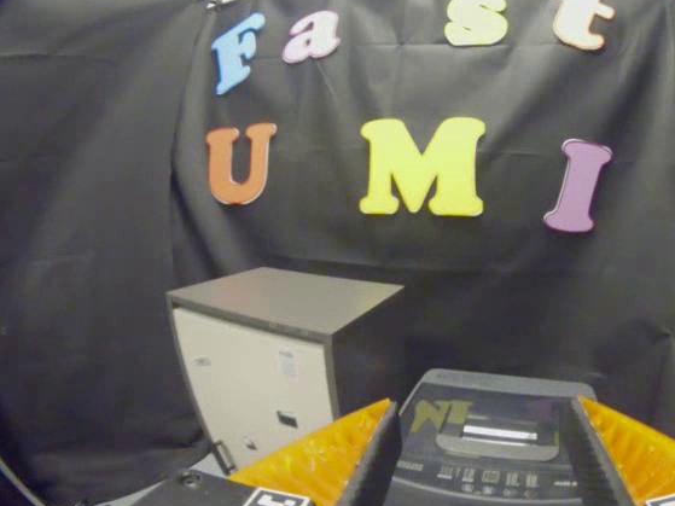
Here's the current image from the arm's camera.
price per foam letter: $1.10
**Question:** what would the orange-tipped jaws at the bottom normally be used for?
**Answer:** gripping and picking things up

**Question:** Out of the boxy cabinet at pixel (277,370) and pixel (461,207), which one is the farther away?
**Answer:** pixel (461,207)

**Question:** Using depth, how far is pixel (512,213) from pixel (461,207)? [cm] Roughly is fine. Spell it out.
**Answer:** fourteen centimetres

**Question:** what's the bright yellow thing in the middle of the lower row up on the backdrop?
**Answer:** it's a big letter m.

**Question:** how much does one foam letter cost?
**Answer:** one foam letter costs $1.10.

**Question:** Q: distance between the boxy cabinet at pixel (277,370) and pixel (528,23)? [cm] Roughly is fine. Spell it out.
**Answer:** one hundred fifteen centimetres

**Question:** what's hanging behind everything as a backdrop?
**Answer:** a wrinkled black cloth

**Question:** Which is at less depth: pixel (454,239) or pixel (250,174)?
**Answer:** pixel (454,239)

